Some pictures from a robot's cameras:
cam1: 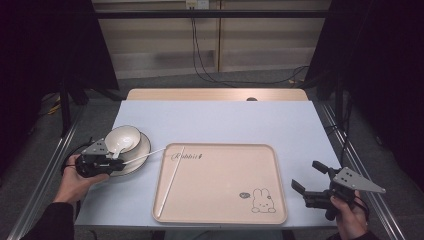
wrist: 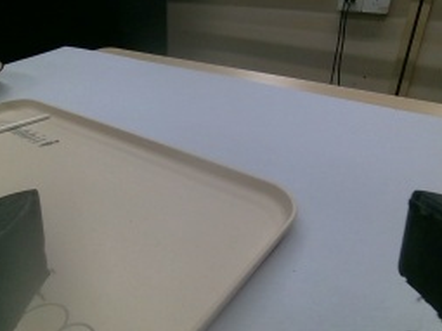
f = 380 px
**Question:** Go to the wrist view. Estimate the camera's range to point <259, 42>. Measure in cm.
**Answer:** 175.3

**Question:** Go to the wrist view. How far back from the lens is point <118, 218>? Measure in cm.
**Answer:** 26.2

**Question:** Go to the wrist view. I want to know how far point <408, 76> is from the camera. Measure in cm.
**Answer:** 149.4

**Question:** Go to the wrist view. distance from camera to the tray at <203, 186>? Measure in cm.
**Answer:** 29.8

